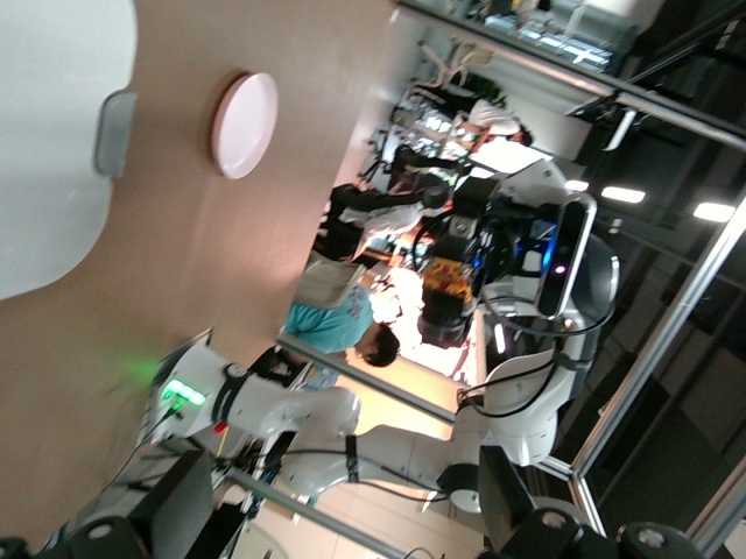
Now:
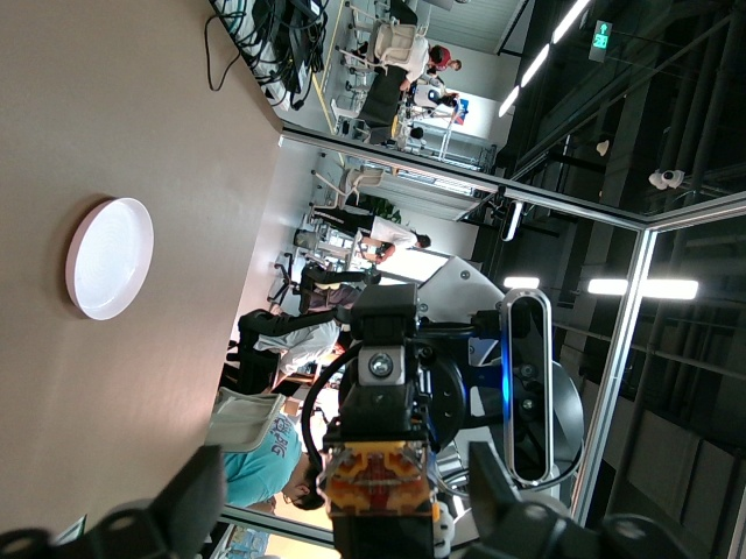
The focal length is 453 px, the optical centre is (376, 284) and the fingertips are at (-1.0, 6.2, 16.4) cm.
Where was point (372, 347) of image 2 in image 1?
[460, 215]
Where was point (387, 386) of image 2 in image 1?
[461, 238]
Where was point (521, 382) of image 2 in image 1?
[558, 255]
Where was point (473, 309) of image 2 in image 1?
[545, 200]
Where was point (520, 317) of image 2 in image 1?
[578, 214]
